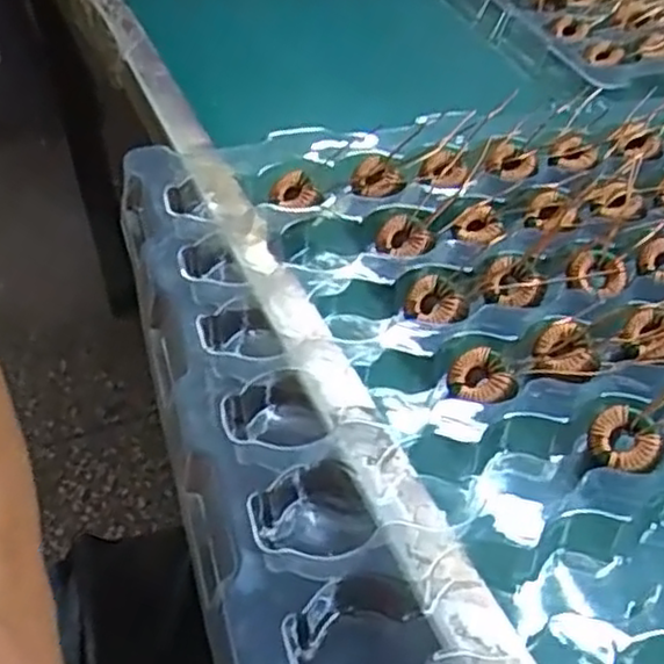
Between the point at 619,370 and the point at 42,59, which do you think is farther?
the point at 42,59

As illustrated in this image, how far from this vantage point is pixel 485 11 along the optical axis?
49.0 centimetres

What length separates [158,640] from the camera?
38.5 cm

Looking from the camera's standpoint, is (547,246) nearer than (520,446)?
No

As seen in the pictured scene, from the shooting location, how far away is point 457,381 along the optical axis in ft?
0.882

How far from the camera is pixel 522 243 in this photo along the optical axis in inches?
12.38

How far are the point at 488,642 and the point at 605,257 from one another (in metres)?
0.157

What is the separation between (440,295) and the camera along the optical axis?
11.37 inches

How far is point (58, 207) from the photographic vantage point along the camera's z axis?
1.514m

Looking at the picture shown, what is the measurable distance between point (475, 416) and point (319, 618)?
3.10 inches

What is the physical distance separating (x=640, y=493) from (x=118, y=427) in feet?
3.378

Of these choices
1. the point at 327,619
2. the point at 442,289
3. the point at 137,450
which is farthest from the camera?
the point at 137,450

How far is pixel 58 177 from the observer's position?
1514 mm

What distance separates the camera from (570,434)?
0.845 ft

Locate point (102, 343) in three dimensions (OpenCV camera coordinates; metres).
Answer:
(-0.351, 0.017, 1.273)

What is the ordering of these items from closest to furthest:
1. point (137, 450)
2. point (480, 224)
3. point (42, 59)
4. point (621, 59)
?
point (480, 224), point (621, 59), point (137, 450), point (42, 59)

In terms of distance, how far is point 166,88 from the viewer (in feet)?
1.370

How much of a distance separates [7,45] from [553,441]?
4.733 ft

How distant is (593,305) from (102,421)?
1018 millimetres

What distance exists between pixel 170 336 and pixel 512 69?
12.10 inches

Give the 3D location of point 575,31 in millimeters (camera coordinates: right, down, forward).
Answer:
(139, -172, 460)

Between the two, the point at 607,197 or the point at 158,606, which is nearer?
the point at 607,197

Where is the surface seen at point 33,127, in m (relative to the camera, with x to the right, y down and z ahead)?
(-0.542, -0.372, 1.504)
